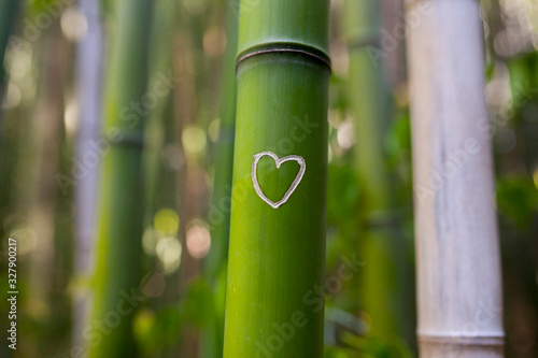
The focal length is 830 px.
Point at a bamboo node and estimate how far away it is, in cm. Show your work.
Location: (284, 49)
Edges: (241, 52), (328, 56)
Size in the image = √((328 − 241)² + (56 − 52)²) = 87 px
Physical size ≈ 9.8 cm
Depth = focal length × physical size / size in the image = 830 × 9.8 / 87 = 93.5 cm
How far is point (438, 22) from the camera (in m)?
1.216
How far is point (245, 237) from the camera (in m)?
0.924
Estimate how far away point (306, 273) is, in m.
0.917
